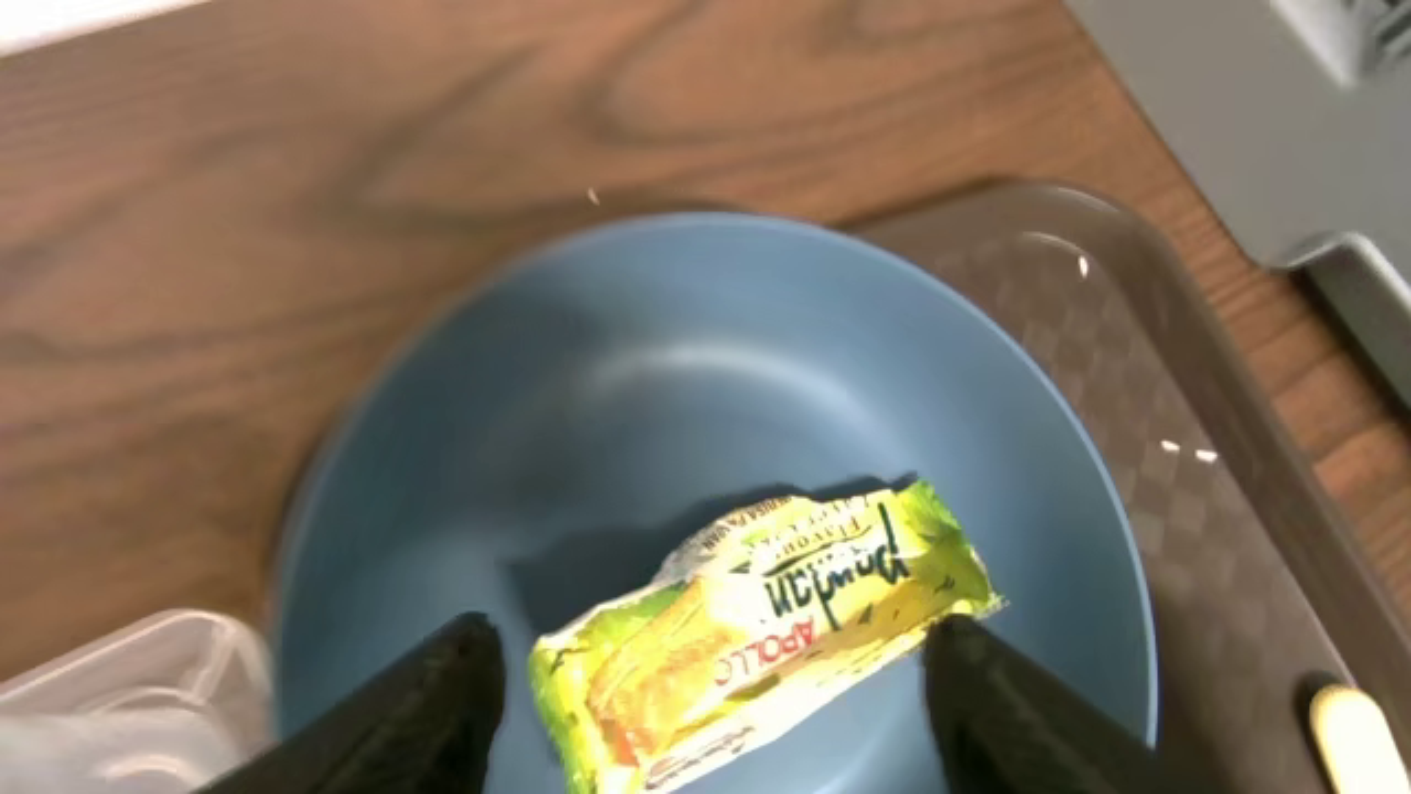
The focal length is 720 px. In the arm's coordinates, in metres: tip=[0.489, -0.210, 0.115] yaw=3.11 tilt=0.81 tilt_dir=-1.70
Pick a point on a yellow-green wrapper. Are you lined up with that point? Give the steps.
Yellow-green wrapper: at (801, 592)
Where the gripper would land if it went straight down: (667, 653)
Offset right in the picture ≈ 0.036 m
Offset up in the picture ≈ 0.016 m
Picture right, in the arm's axes = (cos(yaw), sin(yaw)) = (cos(3.11), sin(3.11)) = (-1.000, 0.032)
Picture up, in the arm's axes = (-sin(yaw), cos(yaw)) = (-0.032, -1.000)
Move = offset right × picture right + offset up × picture up = 0.036 × (-1.000, 0.032) + 0.016 × (-0.032, -1.000) = (-0.037, -0.015) m
Target = tip + move = (0.489, -0.210) + (-0.037, -0.015) = (0.452, -0.225) m
Distance to move = √((-0.037)² + (-0.015)²) = 0.040 m
Lined up (within 0.02 m)? 0.040 ≥ 0.02, so no
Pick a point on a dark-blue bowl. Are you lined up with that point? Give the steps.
Dark-blue bowl: at (708, 360)
Where the gripper would land if it went straight down: (667, 653)
Offset right in the picture ≈ 0.011 m
Offset up in the picture ≈ 0.086 m
Picture right, in the arm's axes = (cos(yaw), sin(yaw)) = (cos(3.11), sin(3.11)) = (-1.000, 0.032)
Picture up, in the arm's axes = (-sin(yaw), cos(yaw)) = (-0.032, -1.000)
Move = offset right × picture right + offset up × picture up = 0.011 × (-1.000, 0.032) + 0.086 × (-0.032, -1.000) = (-0.014, -0.086) m
Target = tip + move = (0.489, -0.210) + (-0.014, -0.086) = (0.475, -0.296) m
Distance to move = √((-0.014)² + (-0.086)²) = 0.087 m
Lined up (within 0.02 m)? 0.087 ≥ 0.02, so no
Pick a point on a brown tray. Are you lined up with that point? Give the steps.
Brown tray: at (1271, 607)
Where the gripper would land if it went straight down: (667, 653)
Offset right in the picture ≈ 0.194 m
Offset up in the picture ≈ 0.016 m
Picture right, in the arm's axes = (cos(yaw), sin(yaw)) = (cos(3.11), sin(3.11)) = (-1.000, 0.032)
Picture up, in the arm's axes = (-sin(yaw), cos(yaw)) = (-0.032, -1.000)
Move = offset right × picture right + offset up × picture up = 0.194 × (-1.000, 0.032) + 0.016 × (-0.032, -1.000) = (-0.195, -0.010) m
Target = tip + move = (0.489, -0.210) + (-0.195, -0.010) = (0.294, -0.220) m
Distance to move = √((-0.195)² + (-0.010)²) = 0.195 m
Lined up (within 0.02 m)? 0.195 ≥ 0.02, so no
